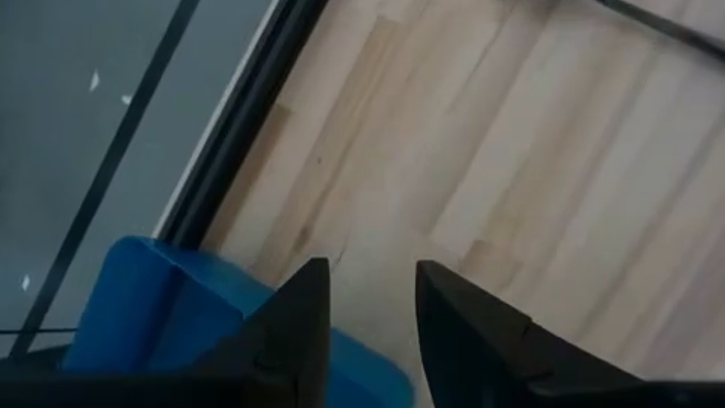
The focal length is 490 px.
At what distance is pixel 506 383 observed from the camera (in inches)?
2.59

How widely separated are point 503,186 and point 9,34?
2.144 meters

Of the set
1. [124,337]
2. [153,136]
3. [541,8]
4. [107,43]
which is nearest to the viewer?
[541,8]

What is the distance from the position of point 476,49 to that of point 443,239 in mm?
108

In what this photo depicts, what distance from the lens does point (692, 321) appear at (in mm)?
226

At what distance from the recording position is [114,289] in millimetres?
271

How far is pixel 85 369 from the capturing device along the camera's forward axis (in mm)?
281

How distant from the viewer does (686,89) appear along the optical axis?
23.7cm

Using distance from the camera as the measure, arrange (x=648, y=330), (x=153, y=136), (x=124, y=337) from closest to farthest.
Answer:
(x=648, y=330) < (x=124, y=337) < (x=153, y=136)

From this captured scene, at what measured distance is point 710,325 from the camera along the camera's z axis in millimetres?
223

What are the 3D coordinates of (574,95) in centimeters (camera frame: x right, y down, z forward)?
(10.8, -5.5, 25.4)

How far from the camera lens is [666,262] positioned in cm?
23.2

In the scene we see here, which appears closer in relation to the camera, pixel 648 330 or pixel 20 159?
pixel 648 330

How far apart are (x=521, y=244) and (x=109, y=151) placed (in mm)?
1548

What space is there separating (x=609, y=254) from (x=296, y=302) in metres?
0.206

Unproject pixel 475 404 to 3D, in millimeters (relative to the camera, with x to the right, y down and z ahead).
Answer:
(17, 31, 75)

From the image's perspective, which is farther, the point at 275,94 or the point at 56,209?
the point at 56,209

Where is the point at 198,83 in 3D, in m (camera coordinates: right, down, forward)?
(-0.484, -0.354, 1.417)

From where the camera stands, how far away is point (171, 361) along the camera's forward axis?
321mm

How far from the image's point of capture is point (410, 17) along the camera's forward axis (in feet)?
0.956

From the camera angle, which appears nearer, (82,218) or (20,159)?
(82,218)

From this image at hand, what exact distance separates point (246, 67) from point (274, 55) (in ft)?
0.065

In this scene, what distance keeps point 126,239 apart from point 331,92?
0.484 ft
